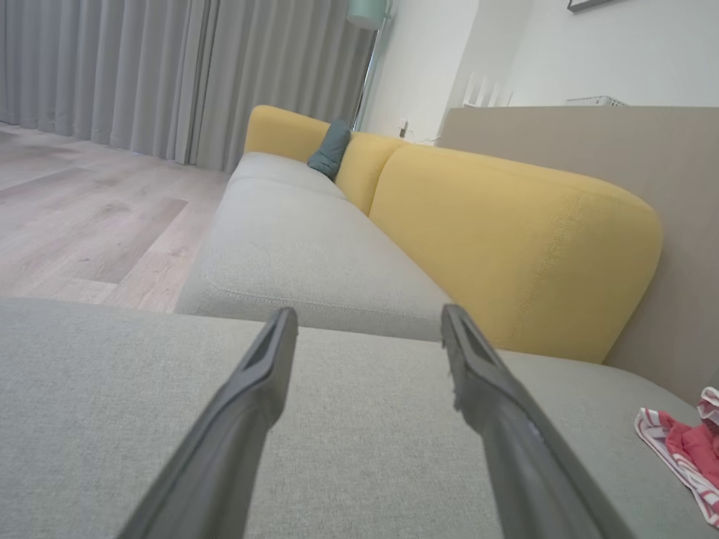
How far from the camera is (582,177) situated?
74.1cm

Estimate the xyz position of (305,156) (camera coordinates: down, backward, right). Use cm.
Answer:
(-83.3, -273.6, -39.8)

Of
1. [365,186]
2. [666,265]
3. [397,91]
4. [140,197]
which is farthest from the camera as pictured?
[397,91]

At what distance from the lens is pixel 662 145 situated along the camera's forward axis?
80.0 centimetres

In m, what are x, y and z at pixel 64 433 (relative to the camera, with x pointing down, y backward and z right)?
(0.113, -0.244, -0.203)

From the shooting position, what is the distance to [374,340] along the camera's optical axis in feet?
1.64

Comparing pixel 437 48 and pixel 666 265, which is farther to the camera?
pixel 437 48

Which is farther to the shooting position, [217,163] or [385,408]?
[217,163]

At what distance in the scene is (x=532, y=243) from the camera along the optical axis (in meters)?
0.70

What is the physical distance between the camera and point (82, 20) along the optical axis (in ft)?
9.46

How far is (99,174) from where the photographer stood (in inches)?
89.99

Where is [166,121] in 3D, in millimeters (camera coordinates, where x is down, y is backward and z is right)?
(-1309, -3287, -1704)

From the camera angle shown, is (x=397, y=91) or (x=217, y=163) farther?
(x=217, y=163)

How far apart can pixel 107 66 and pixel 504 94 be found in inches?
124.30

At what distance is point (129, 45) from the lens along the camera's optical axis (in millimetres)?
3025

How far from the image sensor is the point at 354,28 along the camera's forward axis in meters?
3.40

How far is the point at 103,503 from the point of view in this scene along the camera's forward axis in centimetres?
20.8

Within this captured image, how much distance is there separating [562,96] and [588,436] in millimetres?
1531

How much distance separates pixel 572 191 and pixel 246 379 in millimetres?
760

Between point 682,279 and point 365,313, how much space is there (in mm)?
649

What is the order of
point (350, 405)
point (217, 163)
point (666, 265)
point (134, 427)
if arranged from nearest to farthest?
point (134, 427)
point (350, 405)
point (666, 265)
point (217, 163)

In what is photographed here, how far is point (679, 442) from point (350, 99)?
3748 millimetres

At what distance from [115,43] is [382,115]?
7.475ft
